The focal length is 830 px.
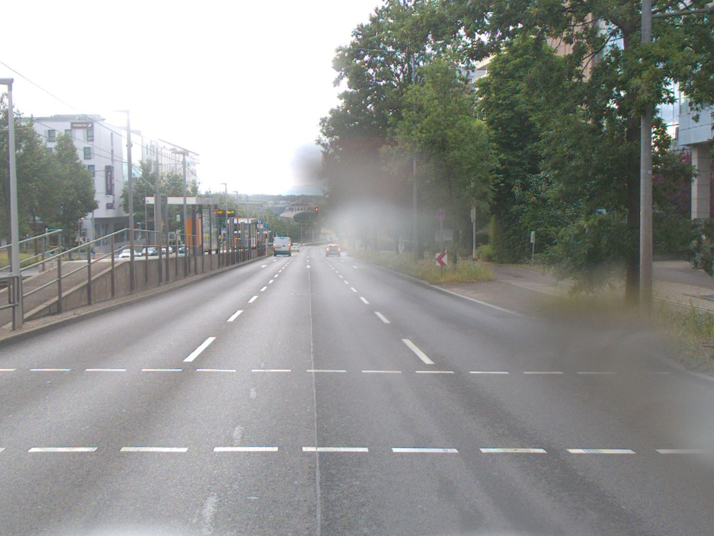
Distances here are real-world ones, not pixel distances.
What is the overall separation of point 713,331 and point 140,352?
910cm

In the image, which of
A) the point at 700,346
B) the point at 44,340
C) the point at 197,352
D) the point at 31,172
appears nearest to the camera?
the point at 700,346

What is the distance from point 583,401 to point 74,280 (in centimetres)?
1460

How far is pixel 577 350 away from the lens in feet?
42.6

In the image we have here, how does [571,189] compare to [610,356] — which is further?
[571,189]

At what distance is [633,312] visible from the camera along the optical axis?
1676 cm

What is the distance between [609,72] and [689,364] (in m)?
7.91

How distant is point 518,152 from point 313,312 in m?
31.9

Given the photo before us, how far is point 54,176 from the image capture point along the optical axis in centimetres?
7829

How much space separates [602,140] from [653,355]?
674 cm

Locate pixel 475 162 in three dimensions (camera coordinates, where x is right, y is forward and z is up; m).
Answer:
(5.12, 35.86, 4.37)

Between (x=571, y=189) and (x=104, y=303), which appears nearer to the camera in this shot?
(x=571, y=189)

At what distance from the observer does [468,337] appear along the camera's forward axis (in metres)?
14.7

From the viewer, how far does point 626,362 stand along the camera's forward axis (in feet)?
38.0

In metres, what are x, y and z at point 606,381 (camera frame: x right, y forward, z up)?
(2.98, 10.04, -1.29)

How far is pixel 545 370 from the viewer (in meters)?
10.8

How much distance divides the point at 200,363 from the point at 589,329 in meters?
7.47

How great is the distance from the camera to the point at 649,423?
24.9 ft

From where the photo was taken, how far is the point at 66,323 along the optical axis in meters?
15.6

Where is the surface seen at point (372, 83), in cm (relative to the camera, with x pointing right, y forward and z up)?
(91, 4893, 1042)

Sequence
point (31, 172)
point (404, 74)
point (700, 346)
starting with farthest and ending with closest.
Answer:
point (31, 172) > point (404, 74) > point (700, 346)

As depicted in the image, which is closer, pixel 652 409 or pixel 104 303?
pixel 652 409

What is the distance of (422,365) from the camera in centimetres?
1109
